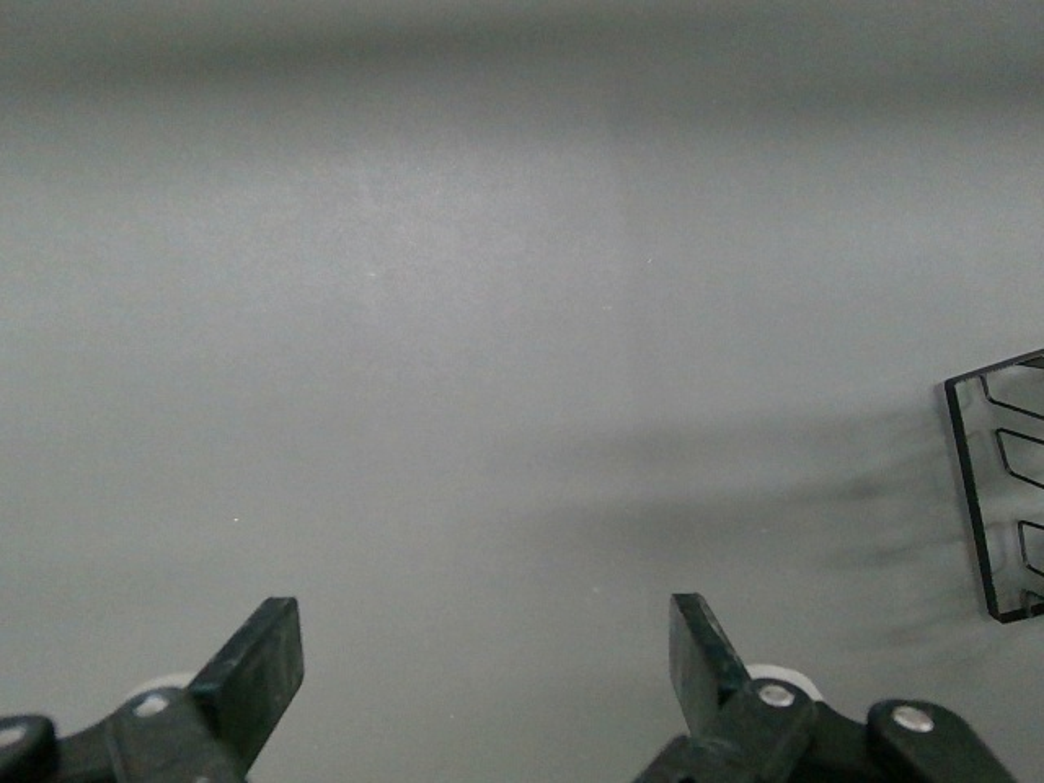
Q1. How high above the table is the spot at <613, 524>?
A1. 0 mm

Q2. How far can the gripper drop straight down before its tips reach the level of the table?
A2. 382 mm

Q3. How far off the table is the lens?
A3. 536 mm

